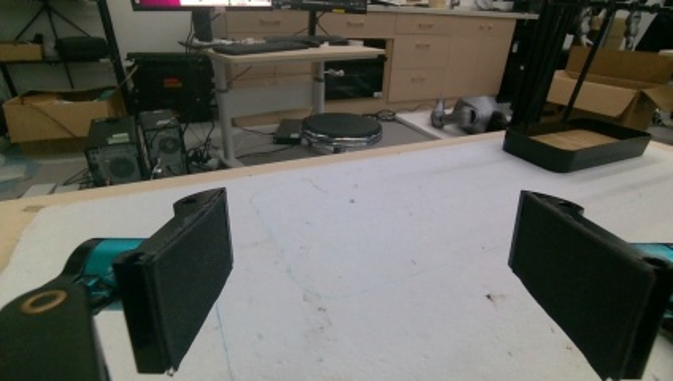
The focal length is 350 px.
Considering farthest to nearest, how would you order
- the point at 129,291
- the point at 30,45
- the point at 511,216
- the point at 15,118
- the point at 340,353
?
the point at 30,45 > the point at 15,118 > the point at 511,216 > the point at 340,353 > the point at 129,291

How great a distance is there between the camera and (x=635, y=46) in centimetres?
286.2

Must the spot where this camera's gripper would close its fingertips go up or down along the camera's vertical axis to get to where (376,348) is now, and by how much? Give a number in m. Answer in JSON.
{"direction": "down", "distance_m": 0.083}

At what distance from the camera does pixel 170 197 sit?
34.0cm

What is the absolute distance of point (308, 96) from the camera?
2.03 metres

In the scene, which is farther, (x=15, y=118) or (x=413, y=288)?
(x=15, y=118)

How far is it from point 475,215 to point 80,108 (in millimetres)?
2375

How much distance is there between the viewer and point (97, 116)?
202.5cm

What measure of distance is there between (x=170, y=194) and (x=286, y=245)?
0.15 metres

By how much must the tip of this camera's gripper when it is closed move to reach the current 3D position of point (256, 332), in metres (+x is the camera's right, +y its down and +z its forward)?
(-0.057, 0.076, 0.089)

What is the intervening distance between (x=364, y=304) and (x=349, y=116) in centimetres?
125.2

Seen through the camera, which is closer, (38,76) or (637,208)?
(637,208)

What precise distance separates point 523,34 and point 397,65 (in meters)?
1.41

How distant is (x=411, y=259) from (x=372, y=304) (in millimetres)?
58

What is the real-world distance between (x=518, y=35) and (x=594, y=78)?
1.66 meters

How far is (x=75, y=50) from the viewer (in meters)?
2.19

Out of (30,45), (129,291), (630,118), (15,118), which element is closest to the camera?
(129,291)

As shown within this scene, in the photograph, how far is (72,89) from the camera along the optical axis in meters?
2.36

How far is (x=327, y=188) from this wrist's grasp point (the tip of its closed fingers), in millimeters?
257

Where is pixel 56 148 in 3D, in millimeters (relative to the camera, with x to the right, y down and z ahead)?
(-1669, -251, 2034)

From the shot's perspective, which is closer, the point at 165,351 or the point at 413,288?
the point at 165,351

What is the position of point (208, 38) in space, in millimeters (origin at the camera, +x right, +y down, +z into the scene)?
(-585, -694, 1569)

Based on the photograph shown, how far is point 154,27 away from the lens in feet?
7.92

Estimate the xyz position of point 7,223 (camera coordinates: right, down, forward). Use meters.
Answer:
(-0.287, 0.028, 0.299)

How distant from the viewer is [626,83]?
176.1cm

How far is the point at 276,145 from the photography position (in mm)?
2235

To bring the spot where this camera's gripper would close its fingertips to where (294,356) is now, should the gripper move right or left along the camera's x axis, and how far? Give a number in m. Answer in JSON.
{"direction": "left", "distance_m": 0.033}
